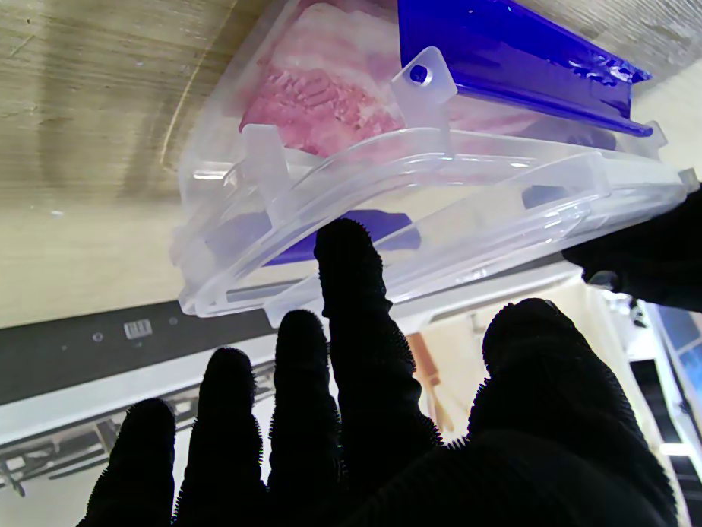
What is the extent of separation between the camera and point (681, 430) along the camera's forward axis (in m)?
1.200

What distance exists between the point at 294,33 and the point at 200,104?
55mm

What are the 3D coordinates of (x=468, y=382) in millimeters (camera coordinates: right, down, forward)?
(193, 198, 703)

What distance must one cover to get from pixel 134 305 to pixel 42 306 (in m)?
0.090

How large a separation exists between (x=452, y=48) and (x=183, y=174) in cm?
12.2

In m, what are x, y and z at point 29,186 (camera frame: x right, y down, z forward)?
(-0.134, -0.032, 0.164)

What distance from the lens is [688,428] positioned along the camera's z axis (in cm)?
118.7

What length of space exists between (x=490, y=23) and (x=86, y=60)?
11.5 centimetres

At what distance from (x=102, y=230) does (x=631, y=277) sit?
32.6 centimetres

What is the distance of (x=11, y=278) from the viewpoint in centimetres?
24.9

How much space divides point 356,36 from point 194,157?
0.088 m

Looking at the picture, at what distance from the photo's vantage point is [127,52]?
11.8cm

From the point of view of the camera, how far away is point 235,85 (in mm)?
133

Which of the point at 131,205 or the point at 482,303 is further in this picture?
the point at 482,303

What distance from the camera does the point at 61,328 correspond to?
0.384m

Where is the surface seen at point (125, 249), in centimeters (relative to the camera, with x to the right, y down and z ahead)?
(-14.8, -0.9, 26.2)

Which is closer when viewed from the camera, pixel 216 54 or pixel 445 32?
pixel 445 32

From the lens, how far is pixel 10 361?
1.150 feet

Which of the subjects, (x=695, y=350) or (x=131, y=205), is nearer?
(x=131, y=205)

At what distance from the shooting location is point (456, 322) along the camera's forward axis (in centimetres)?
73.5

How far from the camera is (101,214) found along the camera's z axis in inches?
8.13

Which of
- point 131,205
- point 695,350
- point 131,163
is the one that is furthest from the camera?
point 695,350

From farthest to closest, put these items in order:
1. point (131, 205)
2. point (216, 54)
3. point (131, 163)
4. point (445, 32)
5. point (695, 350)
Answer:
point (695, 350) → point (131, 205) → point (131, 163) → point (216, 54) → point (445, 32)
